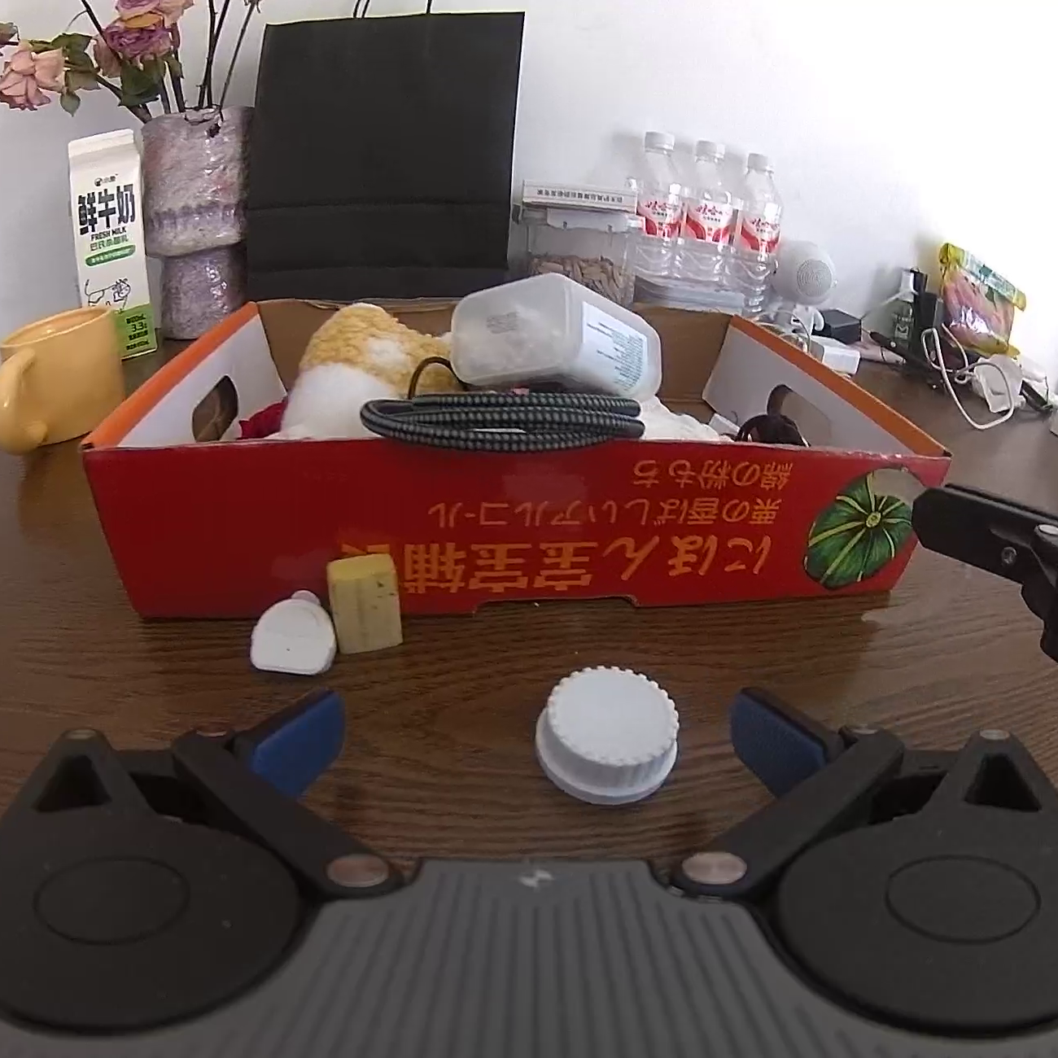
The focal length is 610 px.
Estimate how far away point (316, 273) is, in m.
0.514
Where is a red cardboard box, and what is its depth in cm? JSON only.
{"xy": [510, 530], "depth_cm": 19.4}
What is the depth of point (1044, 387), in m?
0.710
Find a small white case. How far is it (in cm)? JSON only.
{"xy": [292, 637], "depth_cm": 18.3}
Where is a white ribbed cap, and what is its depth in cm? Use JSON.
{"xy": [608, 745], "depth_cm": 15.4}
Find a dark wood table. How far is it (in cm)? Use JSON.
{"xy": [706, 652], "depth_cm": 21.0}
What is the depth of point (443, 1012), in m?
0.039
